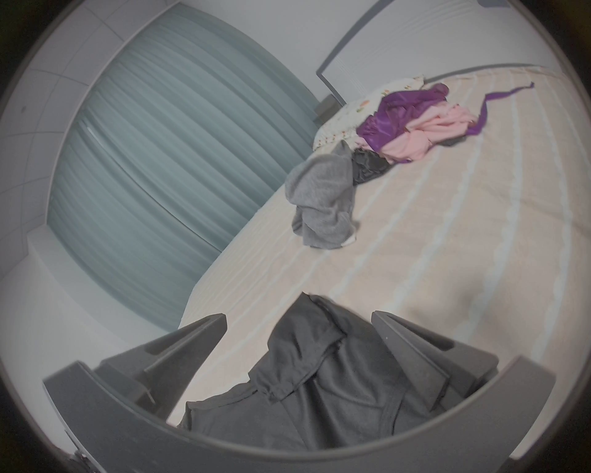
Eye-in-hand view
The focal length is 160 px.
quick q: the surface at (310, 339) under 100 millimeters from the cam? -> no
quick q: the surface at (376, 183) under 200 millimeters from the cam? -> no
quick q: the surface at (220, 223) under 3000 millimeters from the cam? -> yes
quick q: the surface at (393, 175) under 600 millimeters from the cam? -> yes
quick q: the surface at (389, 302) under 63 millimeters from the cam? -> no
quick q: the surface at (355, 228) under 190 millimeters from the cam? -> no
